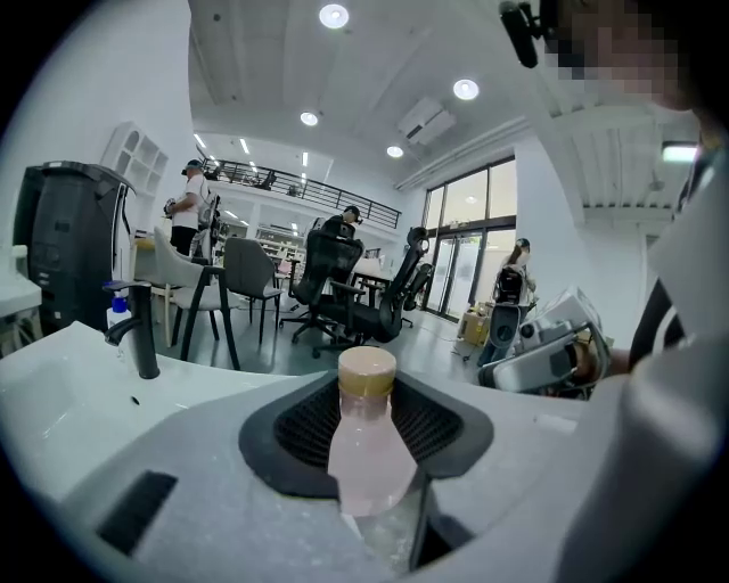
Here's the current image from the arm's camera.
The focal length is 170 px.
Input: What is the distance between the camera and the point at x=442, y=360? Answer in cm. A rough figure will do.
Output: Close to 179 centimeters.
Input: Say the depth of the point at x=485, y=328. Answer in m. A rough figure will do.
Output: Looks like 2.61 meters.
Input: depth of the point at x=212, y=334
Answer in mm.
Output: Close to 1158 millimeters.
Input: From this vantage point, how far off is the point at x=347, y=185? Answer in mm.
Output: It's roughly 6099 millimeters from the lens.
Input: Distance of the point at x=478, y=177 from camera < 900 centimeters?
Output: Yes.
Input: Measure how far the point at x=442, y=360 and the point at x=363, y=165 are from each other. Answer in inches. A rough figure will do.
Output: About 282 inches apart.
